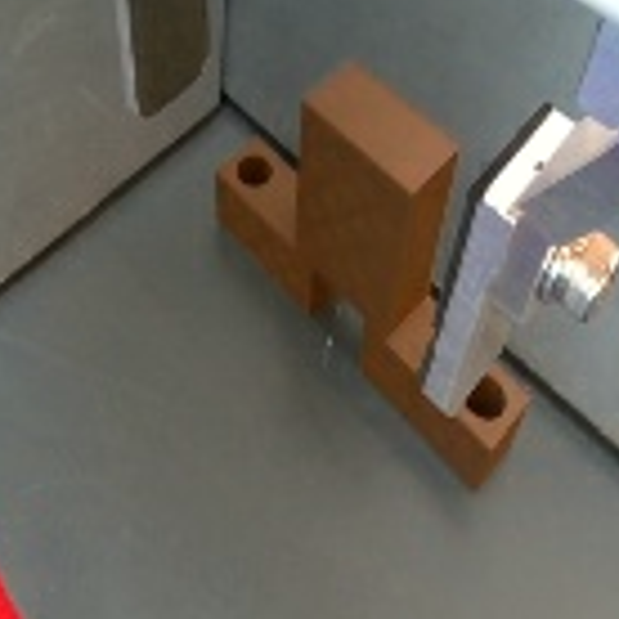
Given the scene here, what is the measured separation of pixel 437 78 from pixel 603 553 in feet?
0.643

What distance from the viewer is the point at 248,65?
1.440ft

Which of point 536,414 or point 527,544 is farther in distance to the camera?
point 536,414

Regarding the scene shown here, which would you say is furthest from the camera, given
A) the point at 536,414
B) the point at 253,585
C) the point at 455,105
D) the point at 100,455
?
the point at 455,105

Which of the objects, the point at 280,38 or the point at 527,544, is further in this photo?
the point at 280,38

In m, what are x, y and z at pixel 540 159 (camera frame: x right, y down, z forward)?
(0.036, -0.017, 0.113)

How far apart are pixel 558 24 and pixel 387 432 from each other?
172 millimetres

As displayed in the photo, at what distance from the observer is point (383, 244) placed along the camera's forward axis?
301 millimetres

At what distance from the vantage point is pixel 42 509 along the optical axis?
308 mm

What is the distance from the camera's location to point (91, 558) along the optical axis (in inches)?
11.76

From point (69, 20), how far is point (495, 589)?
0.308 metres

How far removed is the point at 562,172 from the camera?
10.4 cm

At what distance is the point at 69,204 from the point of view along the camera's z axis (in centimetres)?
38.1

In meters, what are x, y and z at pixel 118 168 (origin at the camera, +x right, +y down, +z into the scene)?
(-0.110, -0.061, 0.400)

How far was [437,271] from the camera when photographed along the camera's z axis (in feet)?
1.241

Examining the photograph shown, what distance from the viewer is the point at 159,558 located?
0.301 m

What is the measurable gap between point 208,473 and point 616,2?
275 mm

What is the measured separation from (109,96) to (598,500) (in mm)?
300

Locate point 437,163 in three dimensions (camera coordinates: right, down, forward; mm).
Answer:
(50, -43, 283)

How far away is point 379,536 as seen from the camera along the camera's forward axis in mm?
315

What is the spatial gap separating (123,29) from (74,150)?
0.811 feet

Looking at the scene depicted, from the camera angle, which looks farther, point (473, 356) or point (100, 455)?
point (100, 455)

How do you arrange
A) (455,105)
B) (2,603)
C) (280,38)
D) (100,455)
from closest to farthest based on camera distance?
(2,603) → (100,455) → (455,105) → (280,38)
